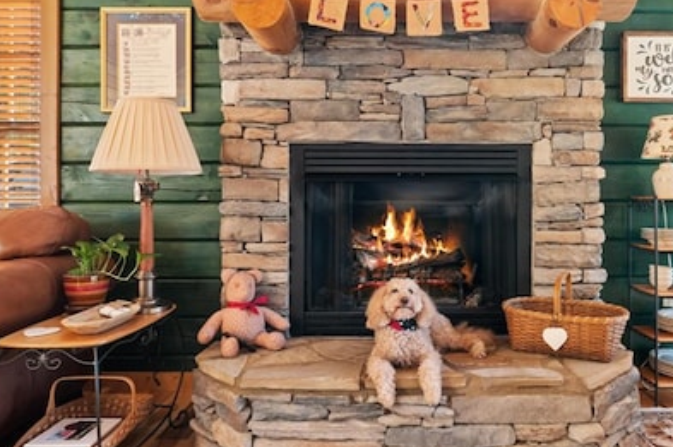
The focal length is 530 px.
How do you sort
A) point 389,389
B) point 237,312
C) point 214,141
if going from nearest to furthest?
point 389,389
point 237,312
point 214,141

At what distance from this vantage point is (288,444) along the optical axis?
175 cm

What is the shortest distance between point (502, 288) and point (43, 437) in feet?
5.80

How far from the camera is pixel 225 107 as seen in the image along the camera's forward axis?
7.38 ft

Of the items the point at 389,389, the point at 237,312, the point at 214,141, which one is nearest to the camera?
the point at 389,389

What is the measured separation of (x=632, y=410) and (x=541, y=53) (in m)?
1.43

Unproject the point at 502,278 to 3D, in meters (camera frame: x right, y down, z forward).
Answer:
(0.72, 0.24, 2.24)

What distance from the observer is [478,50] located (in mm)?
2173

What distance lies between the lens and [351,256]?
7.75 ft

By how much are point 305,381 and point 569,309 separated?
3.45 ft

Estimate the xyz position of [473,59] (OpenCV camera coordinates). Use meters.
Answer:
(0.58, -0.69, 2.17)

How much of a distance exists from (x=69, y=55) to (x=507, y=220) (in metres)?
2.19

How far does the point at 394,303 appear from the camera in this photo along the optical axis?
70.1 inches

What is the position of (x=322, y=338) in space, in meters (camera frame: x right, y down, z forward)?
(-0.05, 0.47, 2.21)

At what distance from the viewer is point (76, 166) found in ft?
8.69

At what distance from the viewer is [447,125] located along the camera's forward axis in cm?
219

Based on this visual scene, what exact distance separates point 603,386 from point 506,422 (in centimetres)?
36

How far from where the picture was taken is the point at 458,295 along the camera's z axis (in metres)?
2.35

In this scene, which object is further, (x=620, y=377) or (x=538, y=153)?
(x=538, y=153)

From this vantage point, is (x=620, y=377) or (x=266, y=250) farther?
(x=266, y=250)

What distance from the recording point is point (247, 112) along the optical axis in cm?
224

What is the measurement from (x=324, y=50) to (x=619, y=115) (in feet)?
4.79
